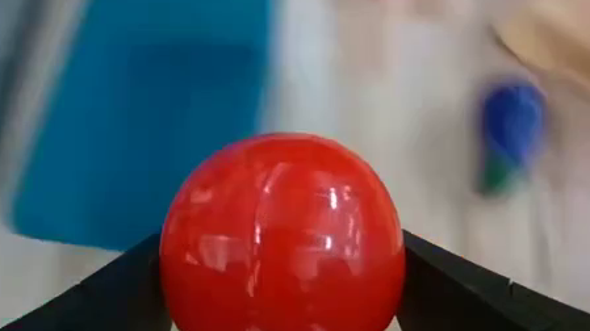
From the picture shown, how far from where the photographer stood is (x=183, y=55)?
1.027 feet

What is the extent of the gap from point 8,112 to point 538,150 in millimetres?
374

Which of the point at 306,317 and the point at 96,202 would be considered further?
the point at 96,202

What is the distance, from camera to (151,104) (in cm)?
30.3

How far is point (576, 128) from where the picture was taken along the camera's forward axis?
282 mm

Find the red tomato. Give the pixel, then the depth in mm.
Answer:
(281, 259), 80 mm

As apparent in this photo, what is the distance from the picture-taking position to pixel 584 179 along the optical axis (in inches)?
10.63

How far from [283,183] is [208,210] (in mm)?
16

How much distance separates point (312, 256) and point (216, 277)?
0.019 metres

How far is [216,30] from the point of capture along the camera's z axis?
0.990ft

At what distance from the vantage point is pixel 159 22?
0.299 m

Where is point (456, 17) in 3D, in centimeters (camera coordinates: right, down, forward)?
(11.4, -10.5, 31.8)

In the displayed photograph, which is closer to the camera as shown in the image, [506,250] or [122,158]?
[506,250]

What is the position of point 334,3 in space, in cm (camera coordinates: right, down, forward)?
(2.9, -12.2, 33.0)

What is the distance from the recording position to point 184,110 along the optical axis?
0.299 m

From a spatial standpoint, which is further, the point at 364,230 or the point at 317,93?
the point at 317,93

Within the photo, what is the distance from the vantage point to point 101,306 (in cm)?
6.4

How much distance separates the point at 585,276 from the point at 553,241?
2.3 cm
